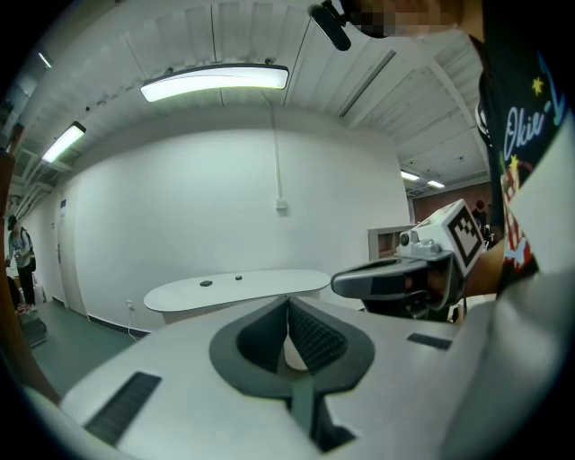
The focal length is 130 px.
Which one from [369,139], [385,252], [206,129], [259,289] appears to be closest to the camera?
[259,289]

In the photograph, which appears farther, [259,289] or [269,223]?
[269,223]

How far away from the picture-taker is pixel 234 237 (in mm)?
1139

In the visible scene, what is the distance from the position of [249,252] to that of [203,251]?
41.0cm

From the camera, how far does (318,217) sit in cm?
131.7

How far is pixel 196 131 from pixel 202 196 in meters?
0.765

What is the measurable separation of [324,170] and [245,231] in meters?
1.033

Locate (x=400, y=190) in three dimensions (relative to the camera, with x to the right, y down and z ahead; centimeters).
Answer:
(169.0, -58.6, 165.0)

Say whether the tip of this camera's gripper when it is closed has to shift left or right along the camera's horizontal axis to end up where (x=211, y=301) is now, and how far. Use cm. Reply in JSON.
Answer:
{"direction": "left", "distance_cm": 39.1}

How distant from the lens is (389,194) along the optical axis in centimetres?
158.2

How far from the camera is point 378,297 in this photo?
11.8cm

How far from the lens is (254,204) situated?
3.904 feet

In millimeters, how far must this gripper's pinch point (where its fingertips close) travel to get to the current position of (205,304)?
676

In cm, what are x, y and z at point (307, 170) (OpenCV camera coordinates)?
(20.7, -61.5, 132.1)

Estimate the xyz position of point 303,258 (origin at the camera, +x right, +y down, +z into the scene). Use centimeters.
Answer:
(14.8, 27.0, 126.2)

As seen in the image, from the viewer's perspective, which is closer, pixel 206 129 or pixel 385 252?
pixel 206 129

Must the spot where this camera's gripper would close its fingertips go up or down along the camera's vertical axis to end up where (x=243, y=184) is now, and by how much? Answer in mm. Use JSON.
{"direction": "up", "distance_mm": 469}

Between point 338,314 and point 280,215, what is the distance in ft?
3.894

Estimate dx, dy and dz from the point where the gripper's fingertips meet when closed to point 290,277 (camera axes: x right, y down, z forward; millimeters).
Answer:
(14, 292, 845)

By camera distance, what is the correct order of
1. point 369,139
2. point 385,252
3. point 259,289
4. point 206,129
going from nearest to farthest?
1. point 259,289
2. point 206,129
3. point 385,252
4. point 369,139

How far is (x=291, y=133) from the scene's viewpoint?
1309mm

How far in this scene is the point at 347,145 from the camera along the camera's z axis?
4.804ft

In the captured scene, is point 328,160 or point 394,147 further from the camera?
point 394,147

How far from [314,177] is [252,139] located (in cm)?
75.0

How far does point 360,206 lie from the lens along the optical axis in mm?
1445

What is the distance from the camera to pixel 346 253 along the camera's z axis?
53.91 inches

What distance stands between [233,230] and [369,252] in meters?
1.469
